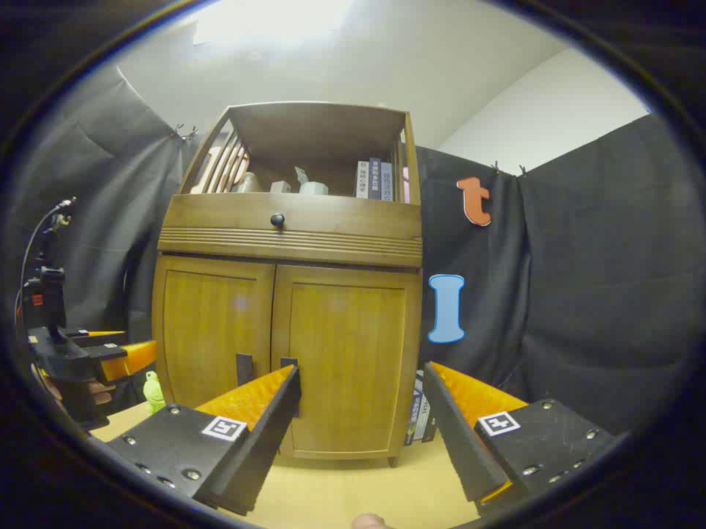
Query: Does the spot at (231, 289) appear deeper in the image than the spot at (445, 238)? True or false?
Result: False
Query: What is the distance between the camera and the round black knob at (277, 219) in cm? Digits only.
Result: 40.8
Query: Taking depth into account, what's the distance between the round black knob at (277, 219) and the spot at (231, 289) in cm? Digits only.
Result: 17.2
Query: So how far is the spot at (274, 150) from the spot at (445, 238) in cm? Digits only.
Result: 76.6
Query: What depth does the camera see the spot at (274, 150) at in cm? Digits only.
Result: 75.9
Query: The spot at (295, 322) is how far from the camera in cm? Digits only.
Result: 38.7
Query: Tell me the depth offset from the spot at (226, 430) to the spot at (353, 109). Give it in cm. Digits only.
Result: 49.6
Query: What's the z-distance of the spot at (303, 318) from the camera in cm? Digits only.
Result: 39.0
